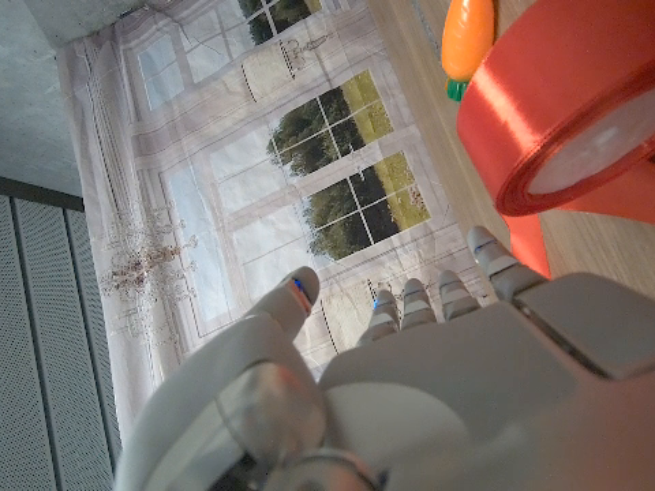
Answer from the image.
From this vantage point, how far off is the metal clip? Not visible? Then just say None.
None
quick check: the surface at [85, 379] or the surface at [119, 32] closer to cam?
the surface at [119, 32]
Can the camera see the carrot right now?
yes
What's the 3D distance the surface at [345, 244] to the surface at [642, 102]?
0.539 meters
